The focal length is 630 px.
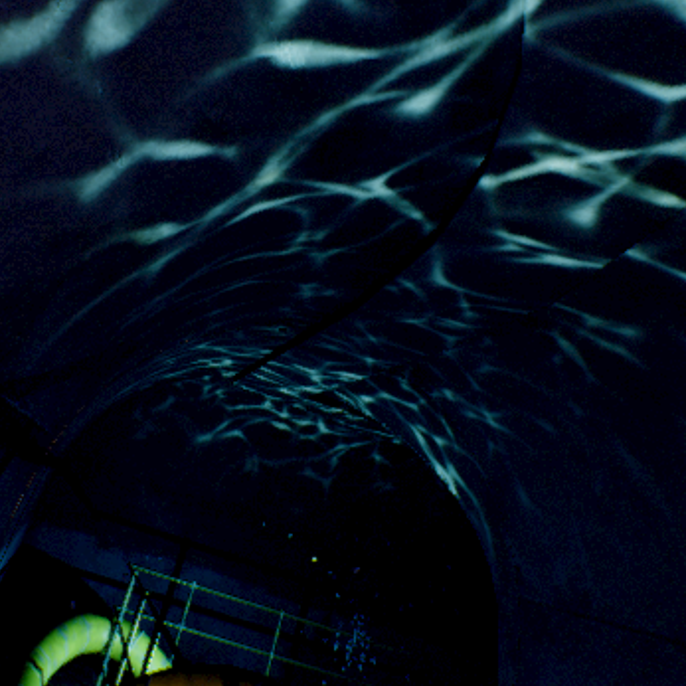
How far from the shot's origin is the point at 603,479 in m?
5.11

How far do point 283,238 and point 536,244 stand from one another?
128cm

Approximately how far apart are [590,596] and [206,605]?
607 centimetres

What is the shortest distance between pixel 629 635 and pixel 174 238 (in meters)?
4.46

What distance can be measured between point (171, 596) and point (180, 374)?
3.62m

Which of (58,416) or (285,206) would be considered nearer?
(285,206)

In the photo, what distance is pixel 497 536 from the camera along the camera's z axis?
654cm

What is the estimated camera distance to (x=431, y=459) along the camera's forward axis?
23.4 feet

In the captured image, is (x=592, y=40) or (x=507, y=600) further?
(x=507, y=600)

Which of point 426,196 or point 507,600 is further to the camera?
point 507,600

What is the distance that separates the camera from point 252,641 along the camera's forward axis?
987cm

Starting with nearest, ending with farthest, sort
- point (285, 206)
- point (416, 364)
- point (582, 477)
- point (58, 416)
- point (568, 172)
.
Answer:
point (568, 172)
point (285, 206)
point (58, 416)
point (582, 477)
point (416, 364)

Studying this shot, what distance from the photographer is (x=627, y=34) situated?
2020mm

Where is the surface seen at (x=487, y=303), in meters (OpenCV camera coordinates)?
(0.86, -0.27, 4.13)

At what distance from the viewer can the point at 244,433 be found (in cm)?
960

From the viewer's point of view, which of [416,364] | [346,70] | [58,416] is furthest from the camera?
[416,364]

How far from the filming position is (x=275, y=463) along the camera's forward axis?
994 cm

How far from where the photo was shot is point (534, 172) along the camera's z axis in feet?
9.09

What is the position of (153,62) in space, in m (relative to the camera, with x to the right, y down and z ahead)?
(-0.60, -0.89, 1.85)

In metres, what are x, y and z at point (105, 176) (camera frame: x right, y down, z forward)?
(-0.84, -0.58, 2.08)

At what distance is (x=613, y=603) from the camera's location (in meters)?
5.32

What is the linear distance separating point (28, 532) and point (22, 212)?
27.5 feet

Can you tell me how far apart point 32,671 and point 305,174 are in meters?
5.17
